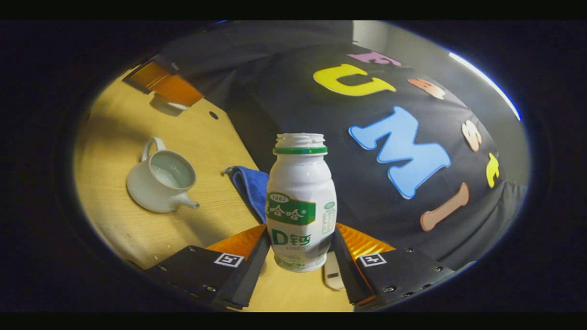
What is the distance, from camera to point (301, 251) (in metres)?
0.103

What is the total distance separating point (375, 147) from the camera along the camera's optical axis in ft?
1.427

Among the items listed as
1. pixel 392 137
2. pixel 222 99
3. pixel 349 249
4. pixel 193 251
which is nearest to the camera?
pixel 193 251

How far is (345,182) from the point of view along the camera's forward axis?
0.456 metres

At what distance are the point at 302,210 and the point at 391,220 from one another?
0.500m

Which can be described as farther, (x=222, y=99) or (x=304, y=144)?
(x=222, y=99)

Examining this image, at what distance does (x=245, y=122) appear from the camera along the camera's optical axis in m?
0.596

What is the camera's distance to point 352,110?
1.555 feet

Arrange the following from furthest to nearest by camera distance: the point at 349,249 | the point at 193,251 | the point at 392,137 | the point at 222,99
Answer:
the point at 222,99 > the point at 392,137 > the point at 349,249 > the point at 193,251

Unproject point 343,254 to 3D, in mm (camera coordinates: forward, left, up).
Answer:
(83, -39, -75)

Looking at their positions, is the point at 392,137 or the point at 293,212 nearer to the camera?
the point at 293,212

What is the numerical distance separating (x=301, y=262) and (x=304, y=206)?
0.072 m

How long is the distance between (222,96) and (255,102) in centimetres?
19.8

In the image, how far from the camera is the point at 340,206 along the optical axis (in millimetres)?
450

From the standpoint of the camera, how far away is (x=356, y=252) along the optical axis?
0.076 metres

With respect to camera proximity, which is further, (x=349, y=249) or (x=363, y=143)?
(x=363, y=143)

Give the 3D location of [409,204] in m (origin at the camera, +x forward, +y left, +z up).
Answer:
(0.383, -0.444, -0.155)

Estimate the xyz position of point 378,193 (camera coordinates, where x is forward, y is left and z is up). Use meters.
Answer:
(0.421, -0.291, -0.104)

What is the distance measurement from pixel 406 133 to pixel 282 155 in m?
0.549

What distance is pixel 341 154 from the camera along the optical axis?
0.469 meters

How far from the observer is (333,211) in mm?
109

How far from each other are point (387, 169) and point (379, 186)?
0.075 metres

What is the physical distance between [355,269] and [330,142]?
46.3cm
